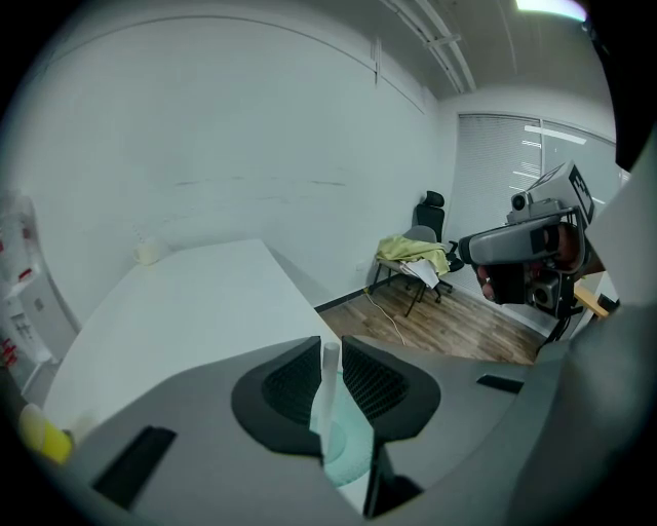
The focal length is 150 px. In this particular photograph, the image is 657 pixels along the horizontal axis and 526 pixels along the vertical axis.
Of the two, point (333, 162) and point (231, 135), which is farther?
point (333, 162)

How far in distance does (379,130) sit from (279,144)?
840mm

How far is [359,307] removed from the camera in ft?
4.64

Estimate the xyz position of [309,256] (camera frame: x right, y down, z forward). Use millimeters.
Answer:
(-133, -41, 1062)

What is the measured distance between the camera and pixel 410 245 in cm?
132.5

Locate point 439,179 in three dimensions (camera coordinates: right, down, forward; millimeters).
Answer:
(1474, -1104, 1654)

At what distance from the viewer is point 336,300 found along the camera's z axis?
1.40m

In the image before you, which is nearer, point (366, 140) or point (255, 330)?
point (255, 330)

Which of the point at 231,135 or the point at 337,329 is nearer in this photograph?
the point at 231,135

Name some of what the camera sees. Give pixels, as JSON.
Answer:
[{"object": "ceiling light", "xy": [548, 5]}]

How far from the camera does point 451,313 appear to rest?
4.404ft

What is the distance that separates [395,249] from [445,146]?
1646mm

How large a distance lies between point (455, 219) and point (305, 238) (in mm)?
1958

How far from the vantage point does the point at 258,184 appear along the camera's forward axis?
0.71 metres

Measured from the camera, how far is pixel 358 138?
92.4 cm

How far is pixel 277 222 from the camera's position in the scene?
0.85m

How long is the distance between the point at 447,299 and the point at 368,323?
1.11 m

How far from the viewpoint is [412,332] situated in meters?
1.17
